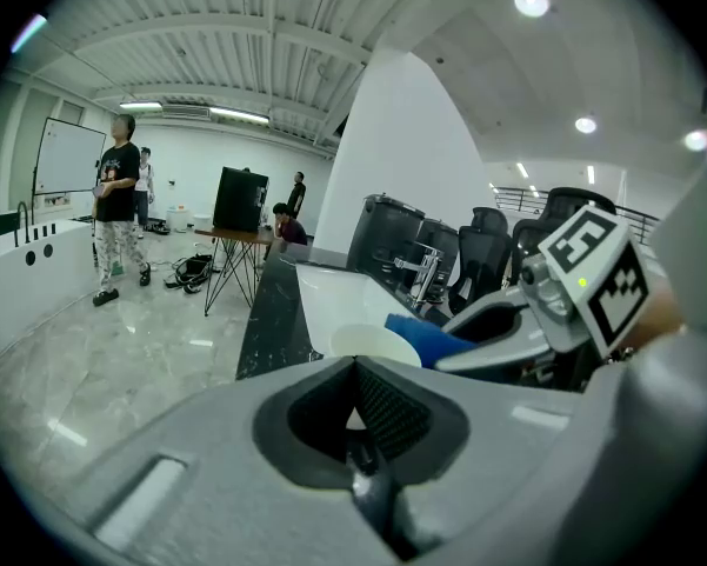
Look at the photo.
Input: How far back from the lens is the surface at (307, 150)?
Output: About 366.1 centimetres.
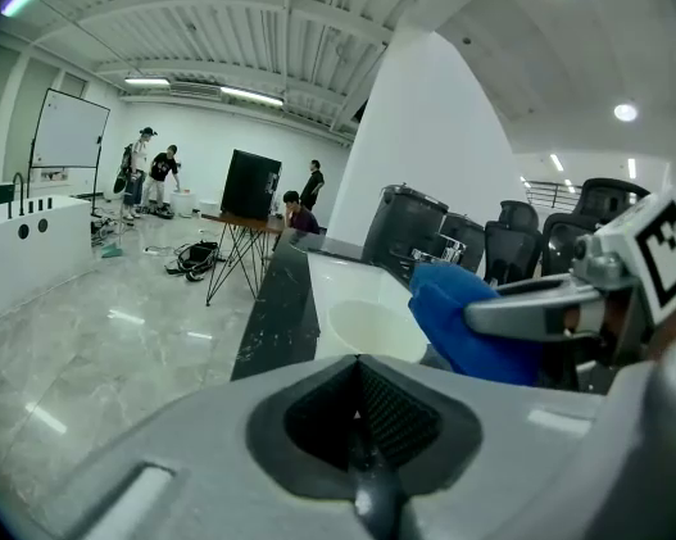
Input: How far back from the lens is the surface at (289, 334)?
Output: About 22.9 centimetres.
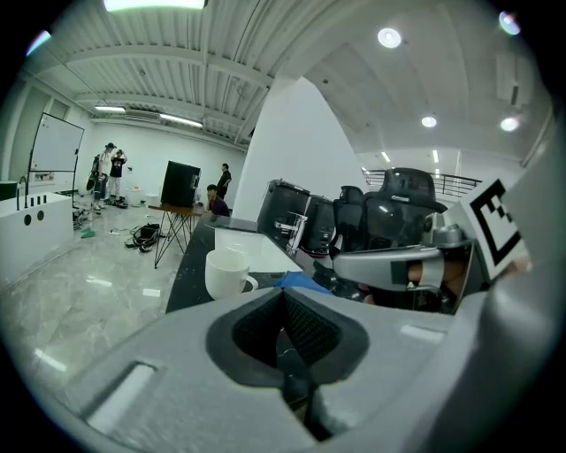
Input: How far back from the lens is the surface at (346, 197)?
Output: About 125.9 centimetres.
